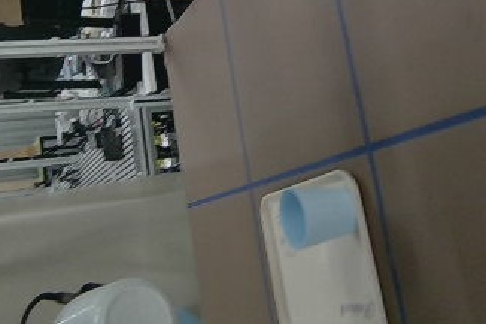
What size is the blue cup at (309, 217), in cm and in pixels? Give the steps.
Real size ≈ 9.5 cm
Opposite edges: (281, 217), (357, 217)
Size in the image = 357 - 281 = 76 px
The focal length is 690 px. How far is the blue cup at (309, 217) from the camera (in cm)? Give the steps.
Distance = focal length · real size / size in the image = 690 · 9.5 / 76 = 86.2 cm
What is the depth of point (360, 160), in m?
0.857
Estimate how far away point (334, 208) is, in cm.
83.8
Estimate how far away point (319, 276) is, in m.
0.975
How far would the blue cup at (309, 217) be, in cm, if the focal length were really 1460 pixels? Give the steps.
Distance = focal length · real size / size in the image = 1460 · 9.5 / 76 = 182.5 cm
